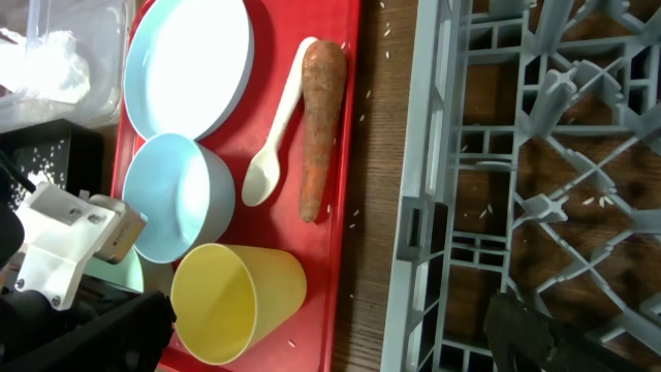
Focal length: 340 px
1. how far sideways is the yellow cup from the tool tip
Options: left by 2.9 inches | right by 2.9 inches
left by 2.9 inches
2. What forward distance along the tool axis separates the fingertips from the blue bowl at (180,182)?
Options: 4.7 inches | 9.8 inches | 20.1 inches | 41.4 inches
9.8 inches
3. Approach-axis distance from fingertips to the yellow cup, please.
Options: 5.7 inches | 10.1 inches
5.7 inches
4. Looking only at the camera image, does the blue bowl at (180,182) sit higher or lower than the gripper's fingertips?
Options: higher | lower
higher
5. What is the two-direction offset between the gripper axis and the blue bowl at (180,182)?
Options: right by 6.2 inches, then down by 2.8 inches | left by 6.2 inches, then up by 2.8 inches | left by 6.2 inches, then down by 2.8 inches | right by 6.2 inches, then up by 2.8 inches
left by 6.2 inches, then down by 2.8 inches
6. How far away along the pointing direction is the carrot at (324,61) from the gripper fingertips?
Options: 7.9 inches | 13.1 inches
7.9 inches
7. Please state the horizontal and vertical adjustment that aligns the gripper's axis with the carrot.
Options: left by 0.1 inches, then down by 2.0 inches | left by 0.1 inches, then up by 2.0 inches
left by 0.1 inches, then up by 2.0 inches
